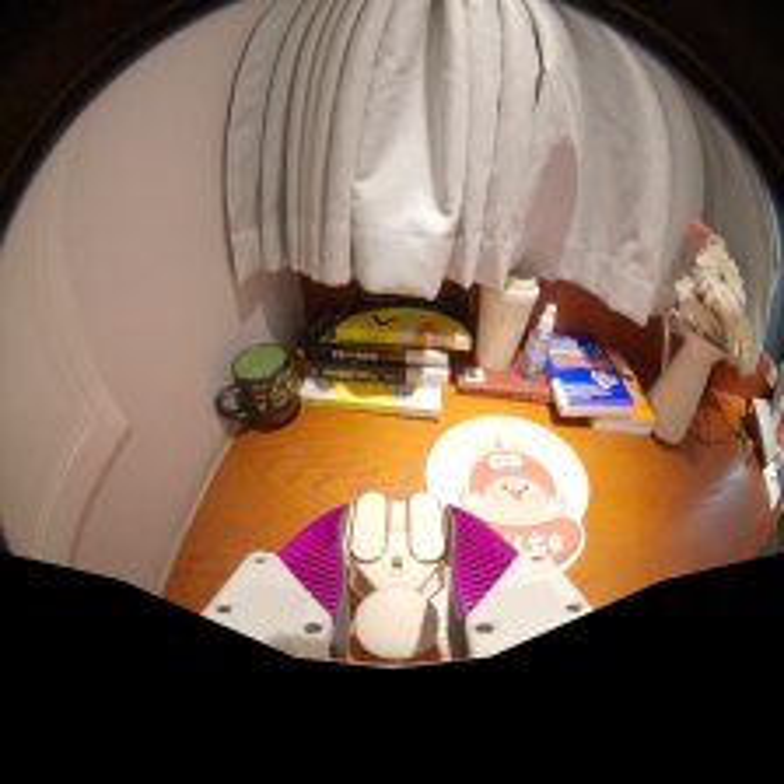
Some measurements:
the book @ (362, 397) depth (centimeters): 45
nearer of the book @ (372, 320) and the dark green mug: dark green mug
